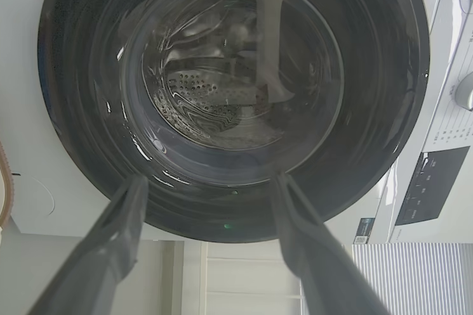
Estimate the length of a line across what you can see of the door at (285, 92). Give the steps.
Actual size ≈ 49.1 cm
Endpoints: (42, 92), (425, 92)
Apparent size = 425 − 42 = 383 px
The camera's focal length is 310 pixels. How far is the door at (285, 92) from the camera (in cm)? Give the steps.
Depth = focal length × actual size / apparent size = 310 × 49.1 / 383 = 39.7 cm
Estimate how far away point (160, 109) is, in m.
0.50
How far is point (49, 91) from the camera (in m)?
0.41
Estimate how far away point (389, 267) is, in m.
1.68
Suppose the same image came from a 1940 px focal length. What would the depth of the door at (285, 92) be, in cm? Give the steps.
Depth = focal length × actual size / apparent size = 1940 × 49.1 / 383 = 248.7 cm
